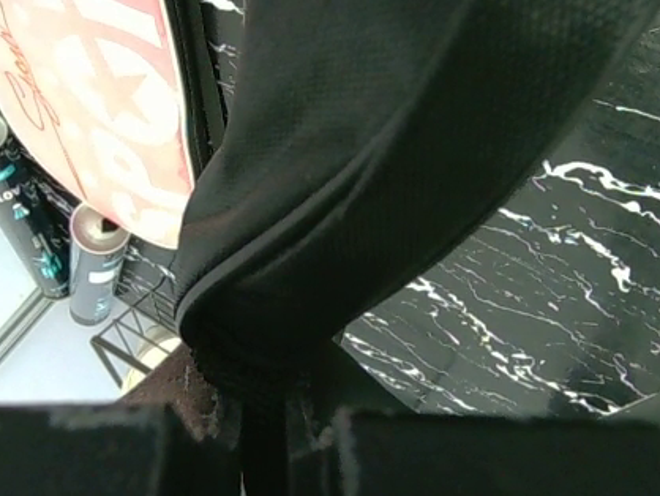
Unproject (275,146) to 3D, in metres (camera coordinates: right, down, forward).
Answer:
(-0.011, -0.020, 0.122)

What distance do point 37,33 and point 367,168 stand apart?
1.416 ft

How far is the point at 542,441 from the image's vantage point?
1.37 inches

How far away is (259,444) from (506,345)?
0.42 meters

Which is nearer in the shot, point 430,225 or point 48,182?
point 430,225

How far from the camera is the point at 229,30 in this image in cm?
37.0

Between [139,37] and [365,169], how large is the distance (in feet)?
1.09

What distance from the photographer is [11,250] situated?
35.37 inches

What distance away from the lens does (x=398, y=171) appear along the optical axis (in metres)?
0.09

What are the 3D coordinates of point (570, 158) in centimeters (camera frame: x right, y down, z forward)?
(12.0, -4.5, 31.9)

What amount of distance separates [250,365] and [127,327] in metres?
0.73

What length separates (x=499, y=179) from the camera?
91 mm

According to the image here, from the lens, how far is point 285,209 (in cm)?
10.3

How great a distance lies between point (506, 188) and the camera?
92 mm

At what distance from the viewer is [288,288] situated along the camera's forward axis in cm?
9.9

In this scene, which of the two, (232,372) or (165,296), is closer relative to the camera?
(232,372)

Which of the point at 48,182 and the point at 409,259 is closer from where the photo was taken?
the point at 409,259

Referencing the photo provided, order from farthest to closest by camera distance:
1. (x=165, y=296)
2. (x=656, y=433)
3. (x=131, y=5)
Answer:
(x=165, y=296), (x=131, y=5), (x=656, y=433)

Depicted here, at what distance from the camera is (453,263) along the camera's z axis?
44.2 centimetres

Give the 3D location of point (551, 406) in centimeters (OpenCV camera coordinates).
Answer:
(18.0, 12.9, 52.8)

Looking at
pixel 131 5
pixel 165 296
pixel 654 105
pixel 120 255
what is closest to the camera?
pixel 654 105

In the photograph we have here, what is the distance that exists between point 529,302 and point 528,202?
9.8 centimetres
